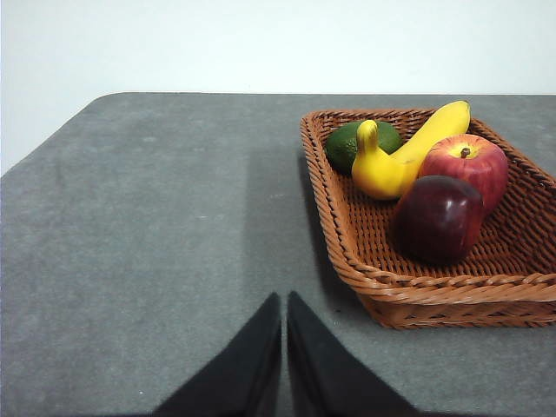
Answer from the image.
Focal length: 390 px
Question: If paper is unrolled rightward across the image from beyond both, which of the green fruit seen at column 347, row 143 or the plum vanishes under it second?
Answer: the plum

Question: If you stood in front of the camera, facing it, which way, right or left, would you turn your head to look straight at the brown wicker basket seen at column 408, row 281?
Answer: left

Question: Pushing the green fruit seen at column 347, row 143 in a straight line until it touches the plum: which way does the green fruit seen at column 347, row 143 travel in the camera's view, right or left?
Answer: right

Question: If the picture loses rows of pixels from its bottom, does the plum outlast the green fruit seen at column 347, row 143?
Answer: no

